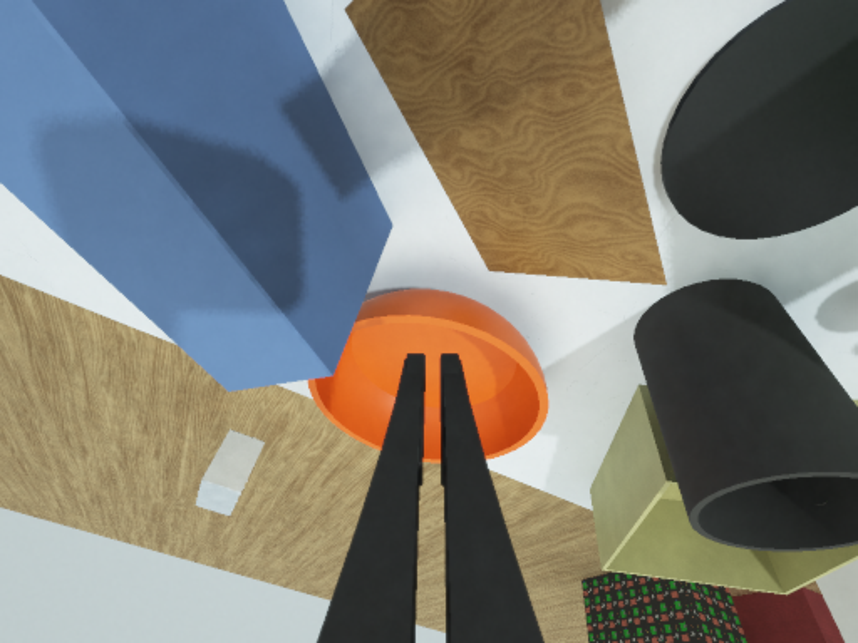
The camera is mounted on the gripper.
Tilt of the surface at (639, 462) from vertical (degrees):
0 deg
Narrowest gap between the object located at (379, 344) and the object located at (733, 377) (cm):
5.0 cm
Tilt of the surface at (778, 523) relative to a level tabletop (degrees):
90 deg
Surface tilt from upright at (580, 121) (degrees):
56 deg
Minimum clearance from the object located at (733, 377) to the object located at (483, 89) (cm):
5.0 cm
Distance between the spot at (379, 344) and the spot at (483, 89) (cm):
16.4 cm
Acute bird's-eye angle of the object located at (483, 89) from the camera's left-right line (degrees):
60 deg
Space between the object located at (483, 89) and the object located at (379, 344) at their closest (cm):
1.7 cm
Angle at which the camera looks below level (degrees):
46 deg
